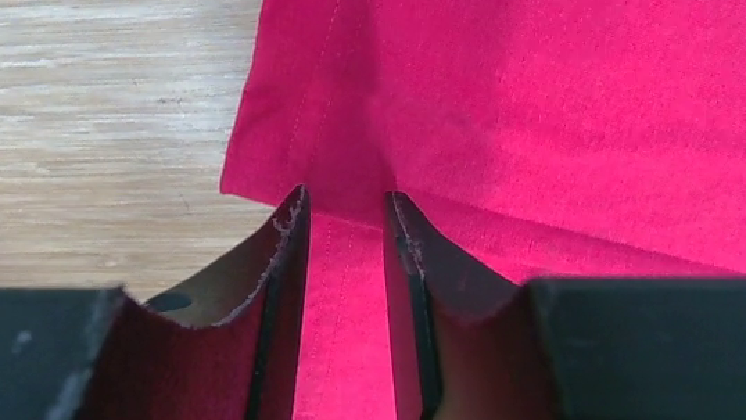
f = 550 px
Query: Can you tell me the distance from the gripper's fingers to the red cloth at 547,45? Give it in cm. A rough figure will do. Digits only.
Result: 7
